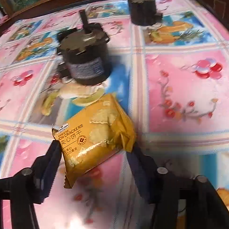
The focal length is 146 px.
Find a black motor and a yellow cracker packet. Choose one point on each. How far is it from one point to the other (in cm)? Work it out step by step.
Black motor: at (87, 61), depth: about 15.5 cm
Yellow cracker packet: at (96, 132), depth: about 11.0 cm
Offset across the image: about 6.9 cm
Depth offset = 15.5 - 11.0 = 4.5 cm
Distance = sqrt(offset across the image^2 + depth offset^2) = sqrt(6.9^2 + 4.5^2) = 8.2 cm
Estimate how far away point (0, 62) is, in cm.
34.3
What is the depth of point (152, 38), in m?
0.217
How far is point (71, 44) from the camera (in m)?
0.154
